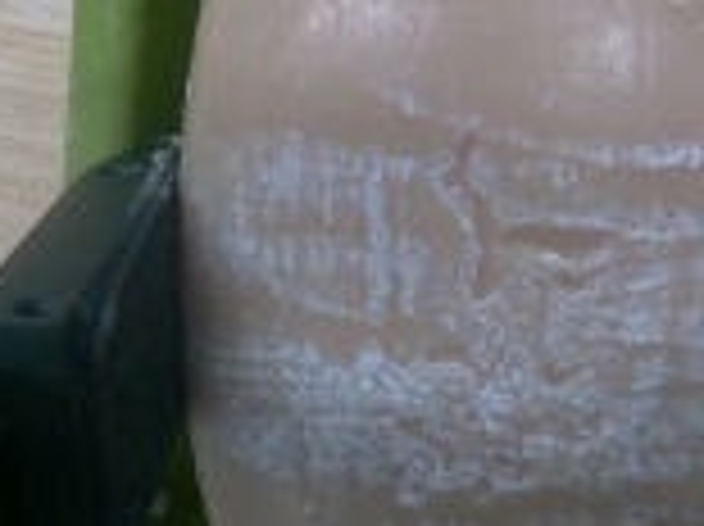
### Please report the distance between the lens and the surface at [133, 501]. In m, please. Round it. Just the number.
0.08

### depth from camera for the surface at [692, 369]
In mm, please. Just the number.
78

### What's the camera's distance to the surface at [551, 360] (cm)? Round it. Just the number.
8

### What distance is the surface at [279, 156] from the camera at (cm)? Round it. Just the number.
8

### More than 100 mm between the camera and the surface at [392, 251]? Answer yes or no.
No

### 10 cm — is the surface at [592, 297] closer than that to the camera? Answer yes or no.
Yes

